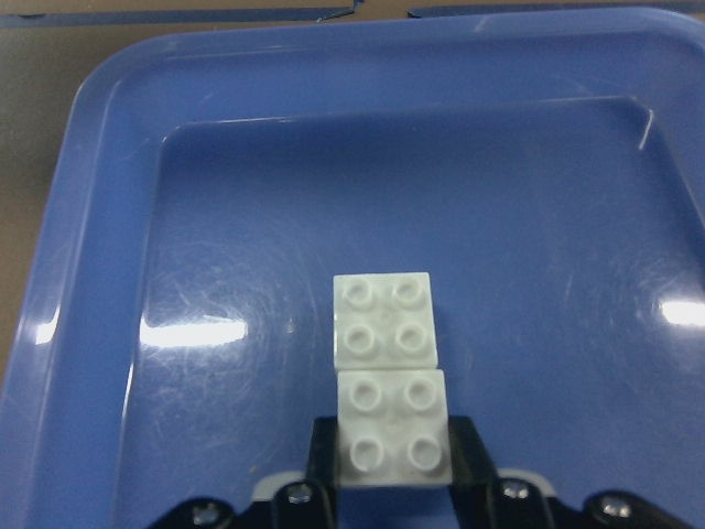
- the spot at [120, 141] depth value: 0.202 metres
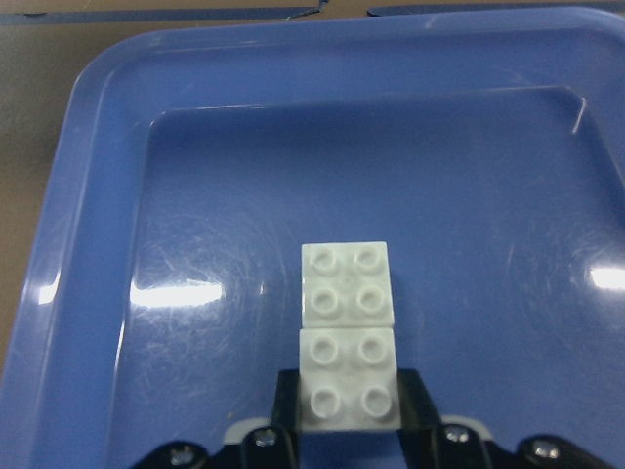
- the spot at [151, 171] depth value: 0.213 metres
